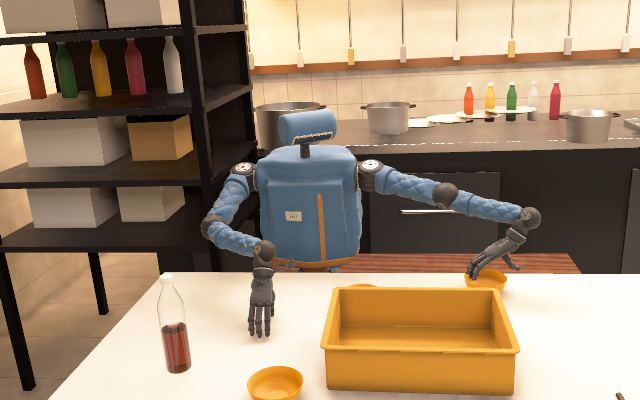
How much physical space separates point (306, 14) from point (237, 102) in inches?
52.91

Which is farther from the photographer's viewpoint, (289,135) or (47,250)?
(47,250)

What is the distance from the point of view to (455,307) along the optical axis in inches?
65.65

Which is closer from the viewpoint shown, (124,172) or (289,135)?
(289,135)

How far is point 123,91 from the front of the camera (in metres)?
2.98

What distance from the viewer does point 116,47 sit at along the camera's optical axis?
3040 mm

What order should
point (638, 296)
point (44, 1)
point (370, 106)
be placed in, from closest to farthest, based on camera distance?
point (638, 296)
point (44, 1)
point (370, 106)

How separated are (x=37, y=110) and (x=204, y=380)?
151.1 centimetres

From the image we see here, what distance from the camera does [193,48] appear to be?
2184mm

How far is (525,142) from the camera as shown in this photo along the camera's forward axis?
2994 millimetres

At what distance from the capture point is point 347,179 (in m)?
2.16

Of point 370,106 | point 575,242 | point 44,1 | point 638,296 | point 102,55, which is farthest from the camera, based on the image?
point 370,106

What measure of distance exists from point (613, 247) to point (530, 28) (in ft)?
5.34

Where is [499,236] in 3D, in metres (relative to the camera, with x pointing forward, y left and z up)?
(3.240, -1.023, -0.208)

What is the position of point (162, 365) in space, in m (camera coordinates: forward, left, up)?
(1.593, 0.442, -0.464)

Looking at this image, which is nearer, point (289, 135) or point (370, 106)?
point (289, 135)

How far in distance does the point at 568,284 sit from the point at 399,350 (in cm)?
86.1

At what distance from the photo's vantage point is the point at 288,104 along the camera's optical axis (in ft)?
10.96

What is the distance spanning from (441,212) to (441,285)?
3.973ft

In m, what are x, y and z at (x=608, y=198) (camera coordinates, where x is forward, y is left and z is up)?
(3.096, -1.572, 0.008)

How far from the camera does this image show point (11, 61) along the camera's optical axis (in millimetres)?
3538

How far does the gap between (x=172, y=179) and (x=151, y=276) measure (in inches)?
74.01

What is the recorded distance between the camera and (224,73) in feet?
9.87
